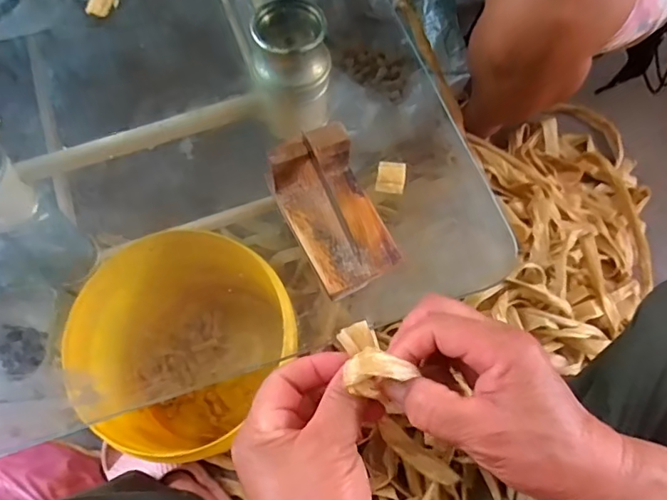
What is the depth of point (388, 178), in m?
0.425
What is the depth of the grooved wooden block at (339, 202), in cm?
37.4
